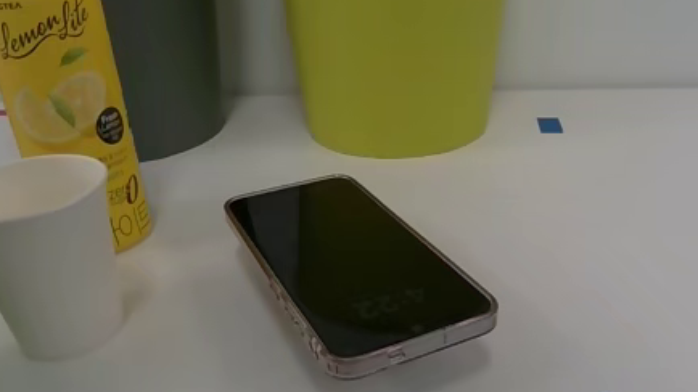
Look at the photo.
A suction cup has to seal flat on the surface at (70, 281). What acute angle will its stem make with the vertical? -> ~81°
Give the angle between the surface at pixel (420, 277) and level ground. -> ~1°
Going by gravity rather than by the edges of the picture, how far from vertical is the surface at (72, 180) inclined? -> ~31°
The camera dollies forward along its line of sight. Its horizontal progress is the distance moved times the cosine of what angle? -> ~26°
